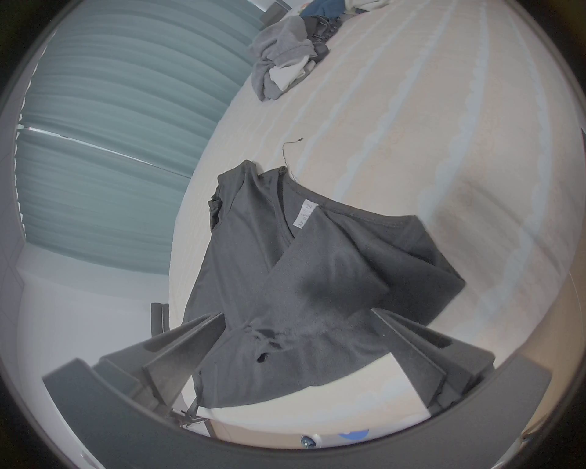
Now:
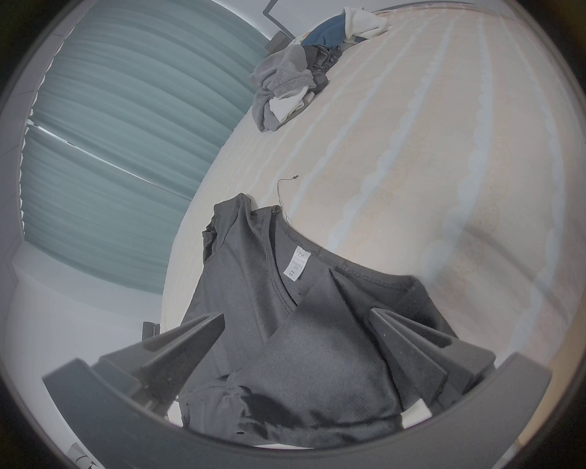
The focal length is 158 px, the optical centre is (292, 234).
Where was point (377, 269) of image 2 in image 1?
[378, 212]
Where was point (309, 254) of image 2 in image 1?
[316, 205]
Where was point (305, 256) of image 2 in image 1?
[312, 207]
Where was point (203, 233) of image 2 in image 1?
[209, 202]
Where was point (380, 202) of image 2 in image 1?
[380, 156]
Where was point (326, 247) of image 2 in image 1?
[332, 198]
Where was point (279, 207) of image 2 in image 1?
[286, 168]
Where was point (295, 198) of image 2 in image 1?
[301, 158]
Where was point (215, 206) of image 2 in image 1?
[219, 177]
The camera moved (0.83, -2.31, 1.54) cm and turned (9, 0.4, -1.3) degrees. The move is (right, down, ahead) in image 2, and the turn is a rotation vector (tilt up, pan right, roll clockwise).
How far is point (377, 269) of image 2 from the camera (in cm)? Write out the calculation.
Same point in image 1: (378, 212)
Lens distortion: too large to triangulate
Estimated depth ≈ 10.6 cm
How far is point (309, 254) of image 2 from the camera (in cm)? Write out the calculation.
Same point in image 1: (316, 205)
Lens distortion: small
Corrected for the turn = (316, 205) rotated by (-9, -0.4, 1.3) degrees = (315, 231)
Disparity in y = 231 − 254 = -23 px
Pixels from centre = 231 − 234 = -3 px
Depth = (focal length × move down − pixels from centre × move ahead) ÷ disparity = (158 × (-2.31) − (-3) × 1.54) ÷ (-23) = (-364.98 − (-4.62)) ÷ (-23) = -360.36 ÷ (-23) = 15.7 cm
